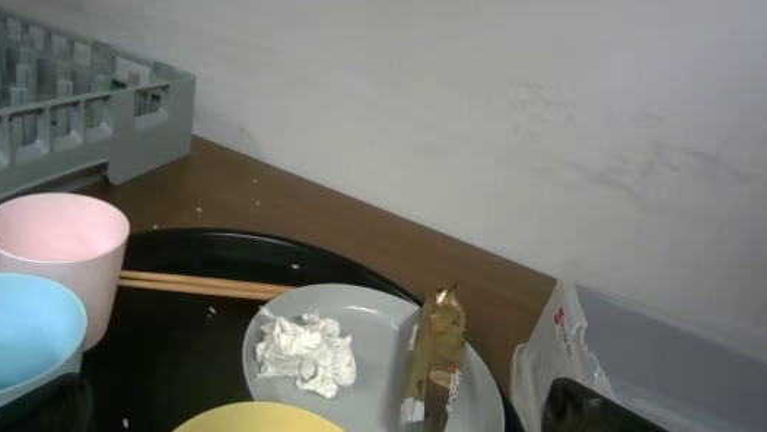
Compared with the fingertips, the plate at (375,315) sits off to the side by 0.050 metres to the right.
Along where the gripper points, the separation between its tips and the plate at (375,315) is 0.267 metres.
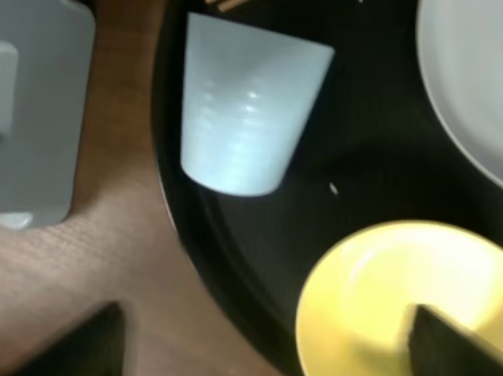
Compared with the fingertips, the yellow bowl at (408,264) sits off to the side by 0.078 metres to the right.
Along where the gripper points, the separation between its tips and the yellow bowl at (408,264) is 0.121 metres.
